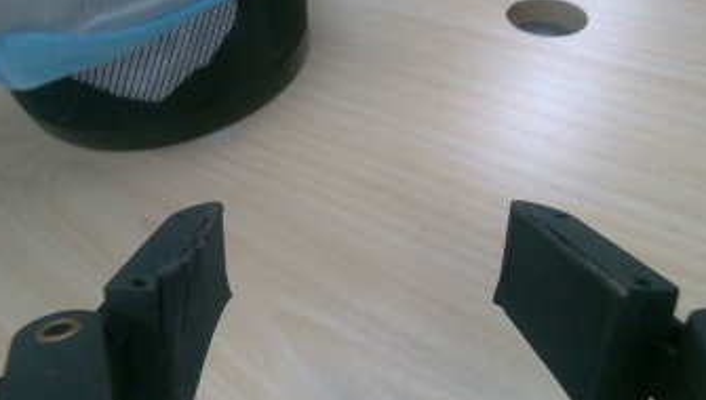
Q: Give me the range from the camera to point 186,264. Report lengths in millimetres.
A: Close to 73 millimetres.
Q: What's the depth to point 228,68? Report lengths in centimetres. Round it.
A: Around 23 centimetres.
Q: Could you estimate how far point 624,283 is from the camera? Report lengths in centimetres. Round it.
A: It's about 7 centimetres away.
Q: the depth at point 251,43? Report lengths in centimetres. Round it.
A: The camera is 23 centimetres from point 251,43.
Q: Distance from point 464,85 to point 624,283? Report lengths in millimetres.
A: 209 millimetres or so.
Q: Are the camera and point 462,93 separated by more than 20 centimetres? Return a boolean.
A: True
